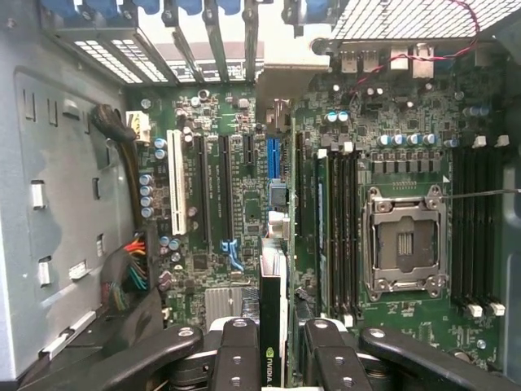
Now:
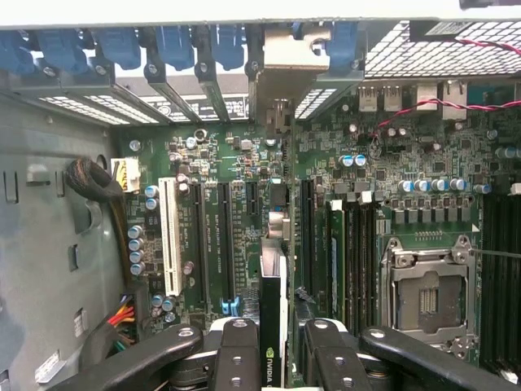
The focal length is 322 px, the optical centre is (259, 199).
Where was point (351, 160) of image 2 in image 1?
[335, 116]
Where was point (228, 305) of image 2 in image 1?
[227, 243]
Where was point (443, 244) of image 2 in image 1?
[417, 193]
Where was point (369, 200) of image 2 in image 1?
[351, 150]
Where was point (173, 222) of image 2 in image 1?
[180, 170]
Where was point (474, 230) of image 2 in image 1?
[444, 180]
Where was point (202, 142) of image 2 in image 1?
[205, 101]
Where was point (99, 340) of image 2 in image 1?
[117, 260]
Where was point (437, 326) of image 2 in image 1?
[413, 265]
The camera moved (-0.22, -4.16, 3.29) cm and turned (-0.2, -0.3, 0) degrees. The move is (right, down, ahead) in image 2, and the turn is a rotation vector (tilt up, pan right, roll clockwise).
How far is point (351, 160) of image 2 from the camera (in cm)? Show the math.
In image 1: (335, 116)
Lens distortion: small
With the camera's turn undone = (335, 116) rotated by (0.2, 0.3, 0) degrees = (337, 115)
Shift in y = 115 - 160 = -45 px
Pixels from centre = 115 - 199 = -84 px
Depth = (focal length · move down - pixels from centre · move ahead) / shift = (322 · (-4.16) - (-84) · 3.29) / (-45) = (-1339.52 - (-276.36)) / (-45) = -1063.16 / (-45) = 23.6 cm
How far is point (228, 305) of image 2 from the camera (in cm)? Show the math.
In image 1: (227, 243)
Lens distortion: small
With the camera's turn undone = (227, 243) rotated by (0.2, 0.3, 0) degrees = (229, 242)
Shift in y = 242 - 305 = -63 px
Pixels from centre = 242 - 199 = 43 px
Depth = (focal length · move down - pixels from centre · move ahead) / shift = (322 · (-4.16) - 43 · 3.29) / (-63) = (-1339.52 - 141.47) / (-63) = -1480.99 / (-63) = 23.5 cm
